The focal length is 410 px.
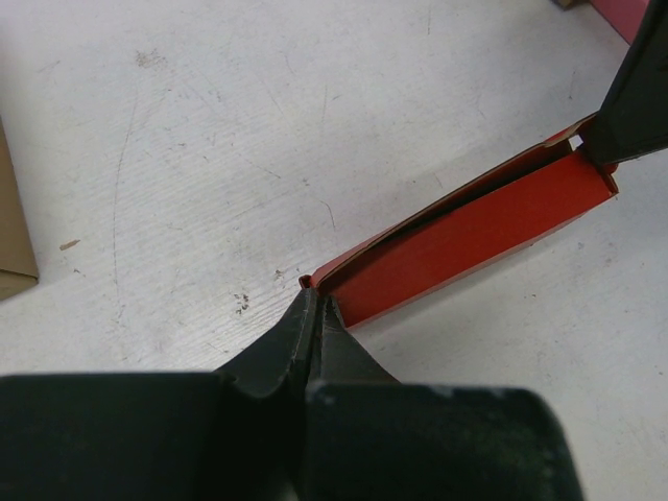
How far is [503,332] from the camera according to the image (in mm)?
229

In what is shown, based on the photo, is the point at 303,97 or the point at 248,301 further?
the point at 303,97

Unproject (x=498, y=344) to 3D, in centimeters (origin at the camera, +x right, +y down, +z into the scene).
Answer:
(9.3, 5.0, 22.8)

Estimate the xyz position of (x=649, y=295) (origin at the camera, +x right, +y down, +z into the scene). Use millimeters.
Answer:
(182, 23, 232)

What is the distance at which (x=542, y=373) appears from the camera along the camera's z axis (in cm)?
22.5

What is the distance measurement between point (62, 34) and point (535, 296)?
34.5 cm

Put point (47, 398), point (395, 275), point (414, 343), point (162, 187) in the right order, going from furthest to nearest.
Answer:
point (162, 187) > point (414, 343) > point (395, 275) > point (47, 398)

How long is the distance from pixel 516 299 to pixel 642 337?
0.073 m

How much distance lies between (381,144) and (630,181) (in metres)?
0.152

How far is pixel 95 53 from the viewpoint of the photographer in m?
0.269

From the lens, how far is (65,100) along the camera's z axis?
0.263 meters

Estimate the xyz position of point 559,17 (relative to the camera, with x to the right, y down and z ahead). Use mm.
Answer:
(150, -156, 266)

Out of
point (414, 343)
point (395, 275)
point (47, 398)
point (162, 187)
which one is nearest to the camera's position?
point (47, 398)

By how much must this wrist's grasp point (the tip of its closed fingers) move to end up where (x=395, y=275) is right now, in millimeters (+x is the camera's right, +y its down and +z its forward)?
(29, -10, 7)

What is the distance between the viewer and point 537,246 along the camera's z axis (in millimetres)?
238

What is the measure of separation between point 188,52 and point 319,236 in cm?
15.2

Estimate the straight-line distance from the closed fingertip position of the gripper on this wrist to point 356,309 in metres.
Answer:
0.015

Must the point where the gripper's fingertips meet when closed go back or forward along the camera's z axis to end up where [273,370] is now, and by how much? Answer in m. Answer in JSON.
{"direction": "back", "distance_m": 0.070}

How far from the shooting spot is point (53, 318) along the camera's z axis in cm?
23.6

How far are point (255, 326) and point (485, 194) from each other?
14.1cm

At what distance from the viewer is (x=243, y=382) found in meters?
0.071

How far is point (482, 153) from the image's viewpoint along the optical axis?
25.0 centimetres

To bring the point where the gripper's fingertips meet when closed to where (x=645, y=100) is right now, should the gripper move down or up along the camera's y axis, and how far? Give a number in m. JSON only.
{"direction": "up", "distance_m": 0.066}

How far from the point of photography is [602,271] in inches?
9.24

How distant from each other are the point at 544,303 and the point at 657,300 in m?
0.064

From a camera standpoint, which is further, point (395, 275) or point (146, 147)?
point (146, 147)

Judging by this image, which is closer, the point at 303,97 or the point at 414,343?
the point at 414,343
